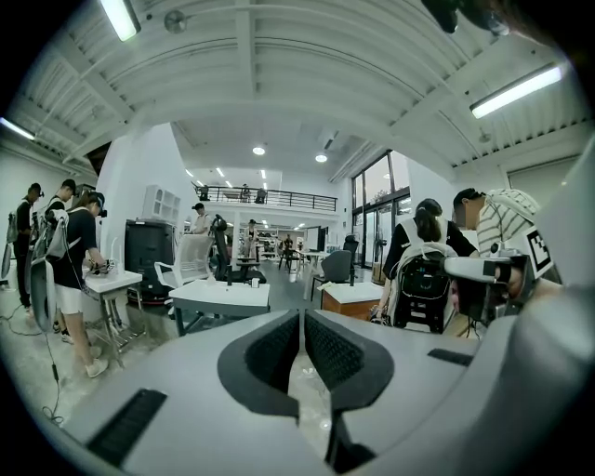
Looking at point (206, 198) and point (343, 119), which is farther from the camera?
point (206, 198)

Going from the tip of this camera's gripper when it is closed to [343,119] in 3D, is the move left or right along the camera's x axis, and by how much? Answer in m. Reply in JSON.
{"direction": "right", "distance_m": 0.512}

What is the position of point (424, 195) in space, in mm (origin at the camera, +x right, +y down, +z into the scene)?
(3022, -1081, 2647)

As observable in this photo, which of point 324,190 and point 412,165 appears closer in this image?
point 412,165

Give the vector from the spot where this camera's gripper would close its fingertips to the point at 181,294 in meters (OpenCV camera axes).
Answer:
(-0.837, 0.328, 0.679)

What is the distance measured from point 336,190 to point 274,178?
3.56 meters

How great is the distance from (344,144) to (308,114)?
495.9cm

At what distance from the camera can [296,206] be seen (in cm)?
666.9

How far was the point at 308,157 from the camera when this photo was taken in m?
6.24

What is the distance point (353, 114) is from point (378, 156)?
4.34 meters

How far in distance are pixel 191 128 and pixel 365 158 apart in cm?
737.3

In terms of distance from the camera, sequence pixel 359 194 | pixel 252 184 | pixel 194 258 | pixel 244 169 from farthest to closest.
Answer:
pixel 252 184 → pixel 244 169 → pixel 359 194 → pixel 194 258

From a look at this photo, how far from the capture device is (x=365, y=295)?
109.3cm

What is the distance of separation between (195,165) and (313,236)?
820.0 cm

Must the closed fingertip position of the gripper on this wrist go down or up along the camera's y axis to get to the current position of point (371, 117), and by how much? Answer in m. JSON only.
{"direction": "up", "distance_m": 1.670}

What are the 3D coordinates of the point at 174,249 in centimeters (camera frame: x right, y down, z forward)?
(-178.7, 13.3, 162.7)

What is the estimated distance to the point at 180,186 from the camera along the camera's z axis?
3062mm

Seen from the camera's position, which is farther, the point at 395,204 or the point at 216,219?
the point at 395,204

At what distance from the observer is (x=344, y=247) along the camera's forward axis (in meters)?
3.13

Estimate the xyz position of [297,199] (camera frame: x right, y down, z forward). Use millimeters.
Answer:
(-56, -2080, 6960)

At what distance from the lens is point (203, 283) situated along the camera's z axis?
3.546 feet

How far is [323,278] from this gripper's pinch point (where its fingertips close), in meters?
1.79

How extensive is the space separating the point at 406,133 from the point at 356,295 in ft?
7.53

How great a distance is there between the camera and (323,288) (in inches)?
49.90

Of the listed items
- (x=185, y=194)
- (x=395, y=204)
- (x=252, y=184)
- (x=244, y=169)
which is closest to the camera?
(x=185, y=194)

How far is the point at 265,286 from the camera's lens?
118.2cm

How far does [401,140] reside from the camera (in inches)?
58.20
